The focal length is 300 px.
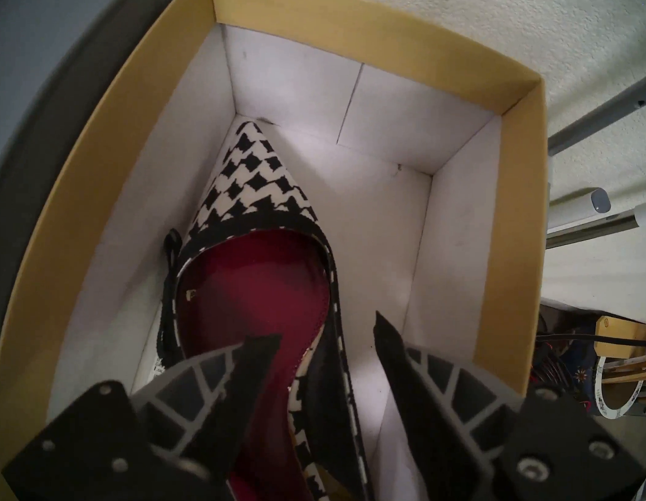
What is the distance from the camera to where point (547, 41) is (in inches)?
5.89

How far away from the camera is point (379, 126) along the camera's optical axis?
18.6cm

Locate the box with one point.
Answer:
(64,225)

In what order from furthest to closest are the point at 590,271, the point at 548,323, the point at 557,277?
the point at 548,323, the point at 557,277, the point at 590,271

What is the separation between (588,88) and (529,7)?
0.080 m

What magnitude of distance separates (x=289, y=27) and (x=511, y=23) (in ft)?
0.432

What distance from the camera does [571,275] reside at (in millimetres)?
596

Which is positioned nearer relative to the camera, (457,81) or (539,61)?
(457,81)

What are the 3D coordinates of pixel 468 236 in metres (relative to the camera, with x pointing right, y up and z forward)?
(0.076, 0.008, 0.151)

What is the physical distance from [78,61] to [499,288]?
0.162 metres

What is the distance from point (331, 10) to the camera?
0.399 ft

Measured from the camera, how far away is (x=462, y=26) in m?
0.163

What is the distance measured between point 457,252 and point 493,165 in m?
0.048

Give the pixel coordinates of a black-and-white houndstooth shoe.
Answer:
[259, 201]

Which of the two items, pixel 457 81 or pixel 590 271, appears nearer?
pixel 457 81

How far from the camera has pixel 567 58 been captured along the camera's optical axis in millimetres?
154

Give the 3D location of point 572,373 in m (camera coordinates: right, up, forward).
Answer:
(0.919, -0.448, 0.928)

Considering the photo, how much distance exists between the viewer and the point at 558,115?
7.99 inches

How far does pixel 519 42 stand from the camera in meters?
0.159
